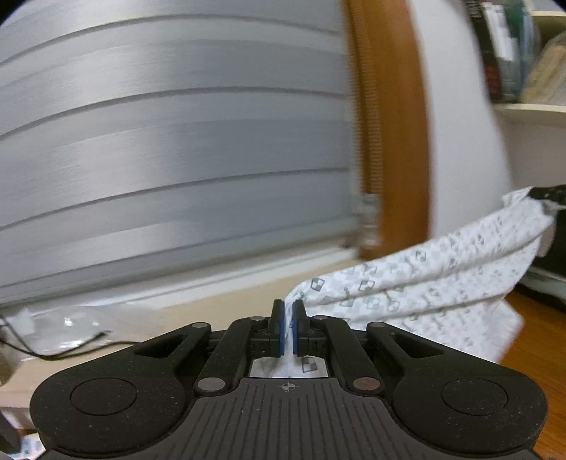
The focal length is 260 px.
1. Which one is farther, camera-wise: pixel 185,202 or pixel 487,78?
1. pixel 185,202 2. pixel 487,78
2.
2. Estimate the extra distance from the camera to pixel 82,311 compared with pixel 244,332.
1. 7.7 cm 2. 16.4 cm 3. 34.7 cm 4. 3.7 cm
2.
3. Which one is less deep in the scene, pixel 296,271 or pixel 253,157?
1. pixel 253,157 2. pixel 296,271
1.
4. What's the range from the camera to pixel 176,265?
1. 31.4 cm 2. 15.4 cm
1.
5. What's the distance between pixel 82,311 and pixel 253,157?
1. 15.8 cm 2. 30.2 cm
2.
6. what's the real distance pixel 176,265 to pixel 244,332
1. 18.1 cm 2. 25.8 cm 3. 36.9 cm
2.
